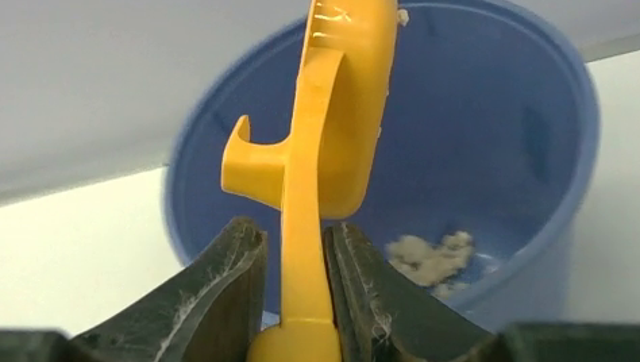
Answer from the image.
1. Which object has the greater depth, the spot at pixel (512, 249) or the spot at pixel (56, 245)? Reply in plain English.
I think the spot at pixel (56, 245).
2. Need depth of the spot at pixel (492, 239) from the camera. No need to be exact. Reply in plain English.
About 527 mm from the camera.
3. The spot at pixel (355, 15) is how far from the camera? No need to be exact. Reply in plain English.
Close to 189 mm.
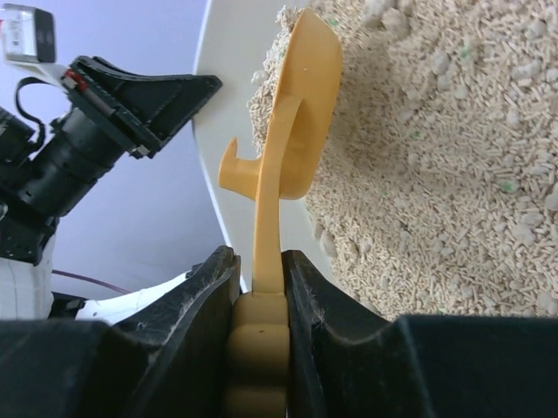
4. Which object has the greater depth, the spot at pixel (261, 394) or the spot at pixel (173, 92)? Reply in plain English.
I think the spot at pixel (173, 92).
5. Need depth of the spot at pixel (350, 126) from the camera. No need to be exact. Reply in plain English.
About 278 mm from the camera.
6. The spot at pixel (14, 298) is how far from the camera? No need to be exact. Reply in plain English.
Close to 459 mm.
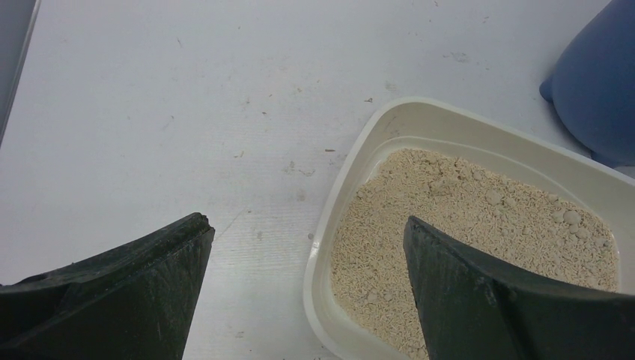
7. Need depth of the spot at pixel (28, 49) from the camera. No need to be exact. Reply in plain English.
About 430 mm from the camera.
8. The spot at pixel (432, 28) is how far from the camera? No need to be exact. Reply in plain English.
Close to 484 mm.
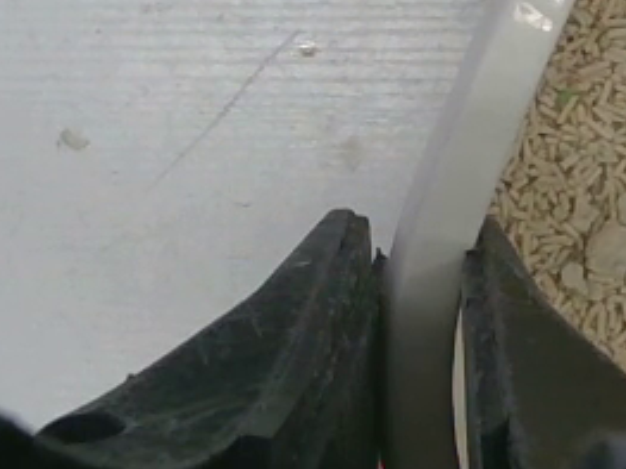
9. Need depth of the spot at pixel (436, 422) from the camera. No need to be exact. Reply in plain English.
About 125 mm from the camera.
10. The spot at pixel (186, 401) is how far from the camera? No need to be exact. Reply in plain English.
Close to 85 mm.
